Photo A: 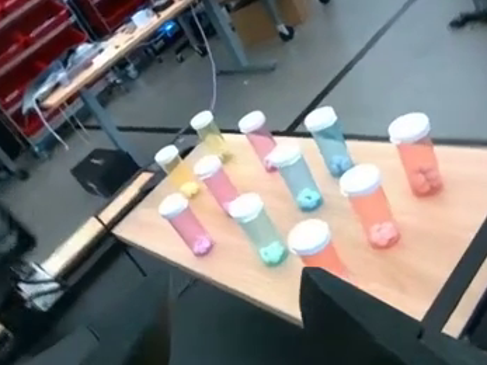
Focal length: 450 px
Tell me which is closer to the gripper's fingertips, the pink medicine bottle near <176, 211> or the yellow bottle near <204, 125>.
pink medicine bottle
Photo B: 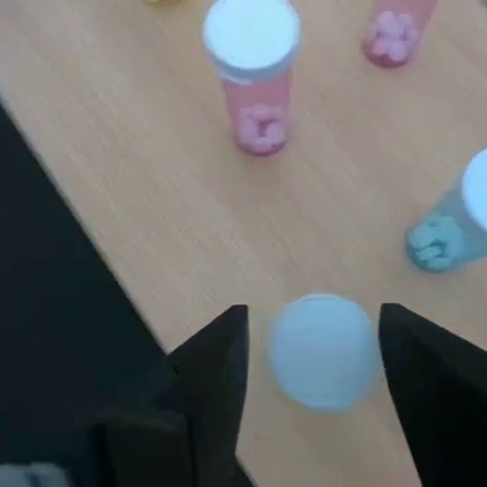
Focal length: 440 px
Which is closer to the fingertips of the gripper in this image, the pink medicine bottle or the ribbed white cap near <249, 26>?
ribbed white cap
